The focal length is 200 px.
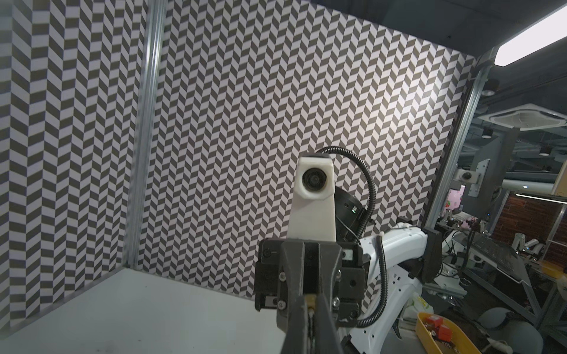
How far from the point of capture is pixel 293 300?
125 mm

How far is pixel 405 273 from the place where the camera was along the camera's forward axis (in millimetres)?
433

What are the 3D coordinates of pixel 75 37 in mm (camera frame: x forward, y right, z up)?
(443, -513, 326)

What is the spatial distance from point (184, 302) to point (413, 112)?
3.064 feet

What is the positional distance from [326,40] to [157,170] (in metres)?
0.70

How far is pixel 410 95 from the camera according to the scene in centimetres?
65.7

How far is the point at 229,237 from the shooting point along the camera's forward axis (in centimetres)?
73.6

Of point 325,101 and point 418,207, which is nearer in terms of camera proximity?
point 325,101

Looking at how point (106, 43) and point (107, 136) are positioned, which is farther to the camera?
point (107, 136)

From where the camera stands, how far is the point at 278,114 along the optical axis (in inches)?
26.07

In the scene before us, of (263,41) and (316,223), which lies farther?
(263,41)

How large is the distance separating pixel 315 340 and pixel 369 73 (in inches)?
28.95

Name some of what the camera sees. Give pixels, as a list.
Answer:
- thin key [311,311]

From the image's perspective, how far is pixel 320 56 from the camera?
0.63 meters

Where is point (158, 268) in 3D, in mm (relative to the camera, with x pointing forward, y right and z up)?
(749, -563, -264)

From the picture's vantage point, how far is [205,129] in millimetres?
669

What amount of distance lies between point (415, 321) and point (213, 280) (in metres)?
0.80

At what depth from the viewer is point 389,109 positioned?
663 millimetres
